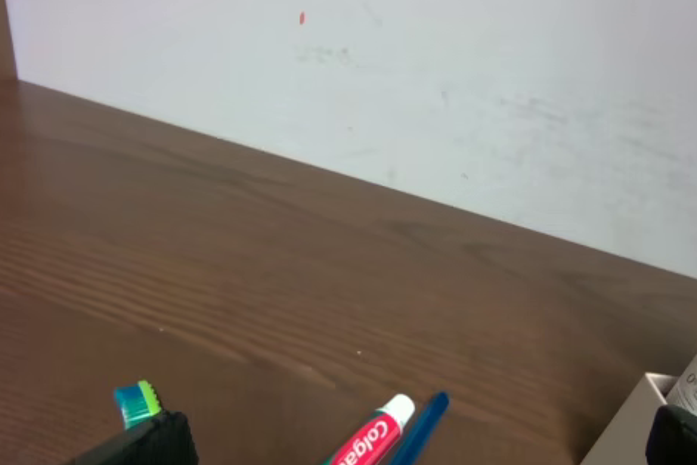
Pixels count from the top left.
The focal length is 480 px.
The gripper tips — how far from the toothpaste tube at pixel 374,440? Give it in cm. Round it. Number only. 19
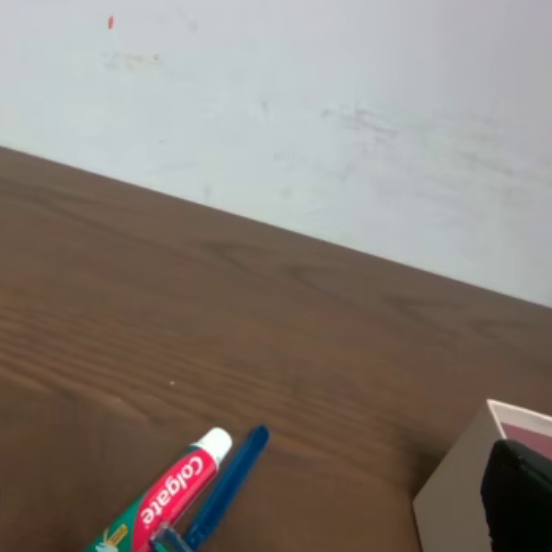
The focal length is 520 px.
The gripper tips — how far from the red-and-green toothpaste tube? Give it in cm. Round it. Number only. 18
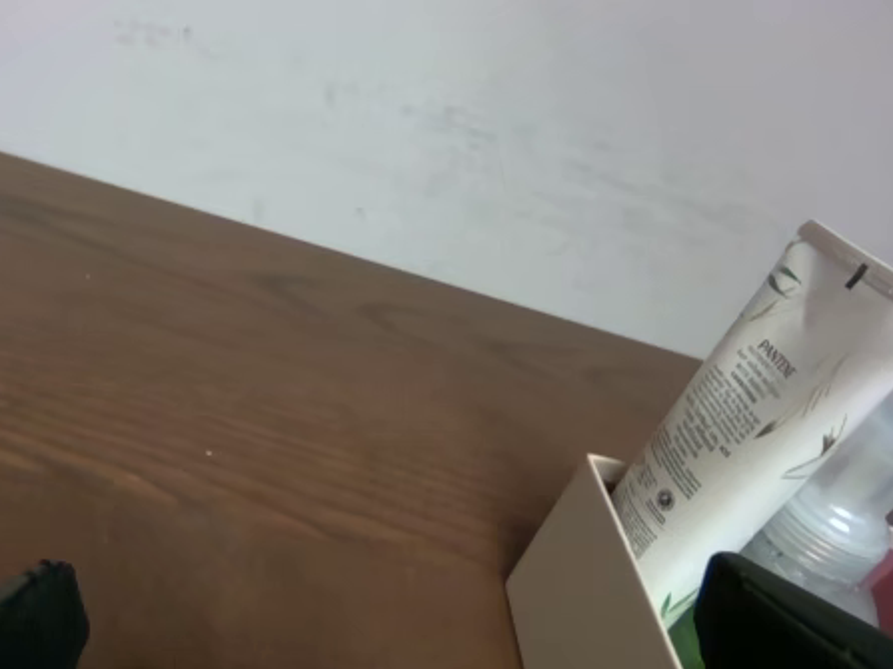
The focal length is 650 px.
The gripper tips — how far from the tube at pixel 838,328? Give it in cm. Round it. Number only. 19
